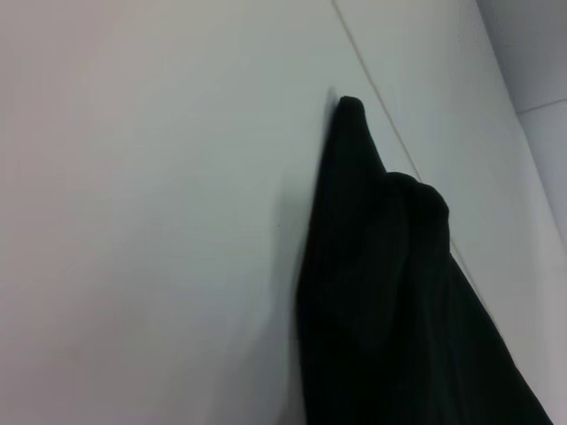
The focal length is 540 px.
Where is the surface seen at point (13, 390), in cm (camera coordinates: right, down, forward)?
(-5.3, 3.5, 10.9)

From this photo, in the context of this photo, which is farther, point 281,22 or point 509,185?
point 509,185

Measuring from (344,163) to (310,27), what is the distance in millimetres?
76

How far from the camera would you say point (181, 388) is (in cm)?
14.8

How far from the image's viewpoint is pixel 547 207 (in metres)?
1.017

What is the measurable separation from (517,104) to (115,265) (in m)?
0.955

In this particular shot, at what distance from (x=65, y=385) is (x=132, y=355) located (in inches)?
0.79

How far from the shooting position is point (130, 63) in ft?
0.523

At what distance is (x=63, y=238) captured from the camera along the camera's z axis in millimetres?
127

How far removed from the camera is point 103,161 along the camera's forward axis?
14.2 centimetres

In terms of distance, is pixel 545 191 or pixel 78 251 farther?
pixel 545 191

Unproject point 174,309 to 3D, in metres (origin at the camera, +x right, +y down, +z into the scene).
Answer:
(-0.029, 0.026, 0.152)

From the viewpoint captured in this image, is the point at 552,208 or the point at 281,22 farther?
the point at 552,208

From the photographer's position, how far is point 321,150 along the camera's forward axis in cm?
25.8

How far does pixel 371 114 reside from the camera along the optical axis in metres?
0.331

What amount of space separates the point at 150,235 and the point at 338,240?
4.13 inches

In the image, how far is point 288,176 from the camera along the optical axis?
0.738ft

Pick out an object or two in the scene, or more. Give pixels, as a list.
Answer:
- shirt (381, 292)
